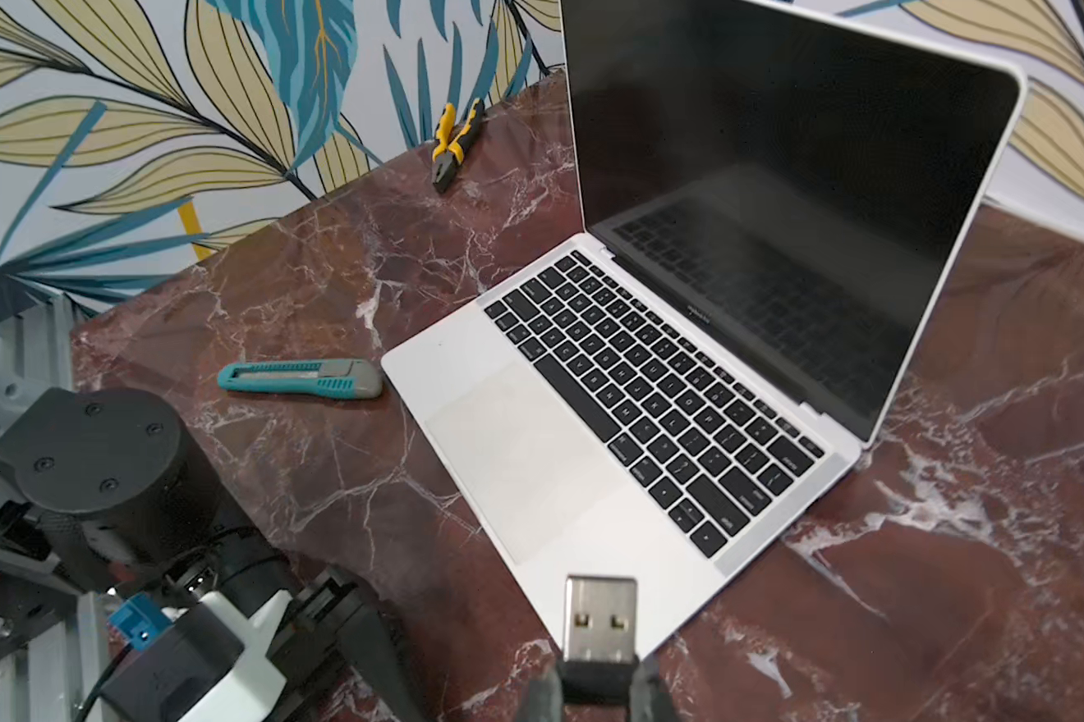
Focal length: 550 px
will need to grip the keyboard at (714, 453), how wide is it
Report lengths in cm. Digits only.
9.9
From this vantage point, how far off is the laptop in cm? Digits only.
39.5
What's the depth to the keyboard at (714, 453) in cm? Digits only.
35.9
